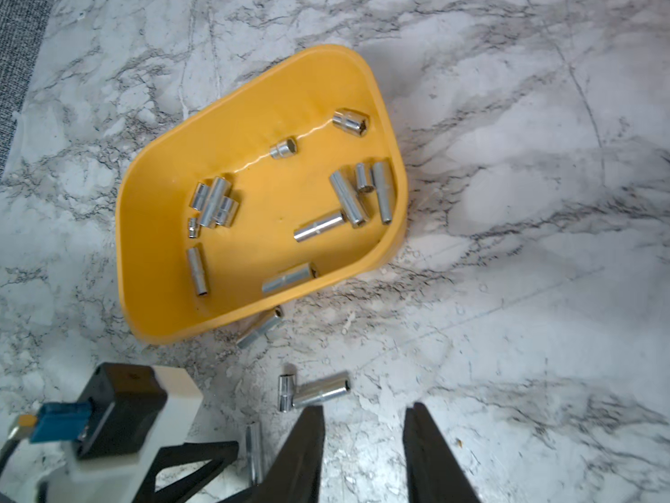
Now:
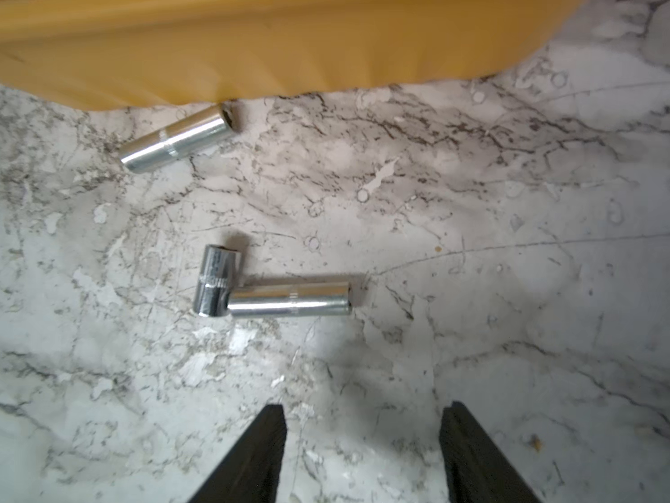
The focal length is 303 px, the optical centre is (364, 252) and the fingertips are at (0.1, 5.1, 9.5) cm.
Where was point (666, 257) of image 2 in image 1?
[490, 324]
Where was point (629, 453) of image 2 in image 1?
[508, 436]
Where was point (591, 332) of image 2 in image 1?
[467, 373]
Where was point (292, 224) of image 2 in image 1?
[315, 354]
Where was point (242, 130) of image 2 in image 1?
[285, 314]
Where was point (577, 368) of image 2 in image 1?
[467, 394]
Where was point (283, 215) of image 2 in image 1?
[310, 350]
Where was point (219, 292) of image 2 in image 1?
[288, 398]
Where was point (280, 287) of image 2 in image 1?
[315, 388]
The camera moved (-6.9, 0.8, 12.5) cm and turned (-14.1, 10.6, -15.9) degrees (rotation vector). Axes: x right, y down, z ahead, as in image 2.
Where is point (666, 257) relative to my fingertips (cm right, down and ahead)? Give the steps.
Same point in image 1: (490, 324)
Lens distortion: small
Without the rotation = (490, 324) rotated by (14.1, -10.6, 15.9) degrees = (413, 269)
Disparity in x = 413 − 666 = -253 px
Pixels from centre = 413 − 364 = 49 px
Depth = (focal length × move right − pixels from centre × move ahead) / disparity = (303 × (-6.9) − 49 × 12.5) / (-253) = (-2090.7 − 612.5) / (-253) = -2703.2 / (-253) = 10.7 cm
Right of the camera = (x − centre x) × depth / focal length = (666 − 364) × 10.7 / 303 = 10.7 cm
Down from the camera = (y − centre y) × depth / focal length = (257 − 252) × 10.7 / 303 = 0.2 cm
From the fingertips = (right, down, depth) − fingertips = (10.7, 0.2, 10.7) − (0.1, 5.1, 9.5) = (10.6, -4.9, 1.2) cm
Between the fingers? no
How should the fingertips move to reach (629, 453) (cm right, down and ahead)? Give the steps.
Same point in image 1: (508, 436)
Lens distortion: small
Without the rotation = (508, 436) rotated by (14.1, -10.6, 15.9) degrees = (396, 359)
Disparity in x = 396 − 629 = -233 px
Pixels from centre = 396 − 364 = 32 px
Depth = (focal length × move right − pixels from centre × move ahead) / disparity = (303 × (-6.9) − 32 × 12.5) / (-233) = (-2090.7 − 400) / (-233) = -2490.7 / (-233) = 10.7 cm
Right of the camera ≈ 9.4 cm
Down from the camera ≈ 6.6 cm
From the fingertips = (right, down, depth) − fingertips = (9.4, 6.6, 10.7) − (0.1, 5.1, 9.5) = (9.3, 1.5, 1.2) cm
Between the fingers? no
